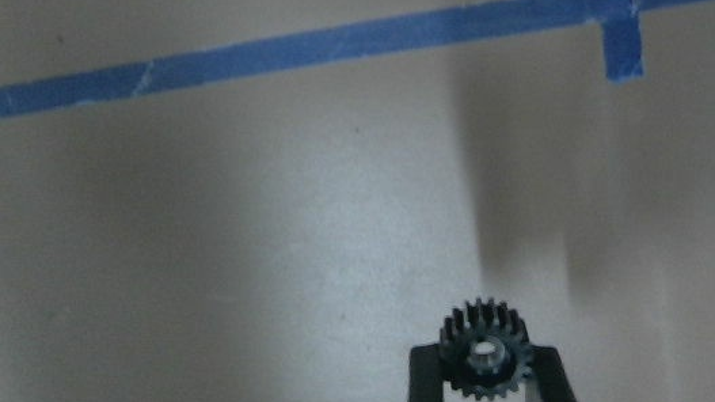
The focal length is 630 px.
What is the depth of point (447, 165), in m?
0.184
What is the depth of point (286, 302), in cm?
20.0
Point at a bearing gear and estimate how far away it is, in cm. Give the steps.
Location: (486, 352)
Edge pixels: (472, 304), (497, 395)
Size in the image = √((497 - 472)² + (395 - 304)²) = 94 px
True size ≈ 2.2 cm
Distance = focal length × true size / size in the image = 630 × 2.2 / 94 = 14.7 cm
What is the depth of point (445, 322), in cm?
15.6
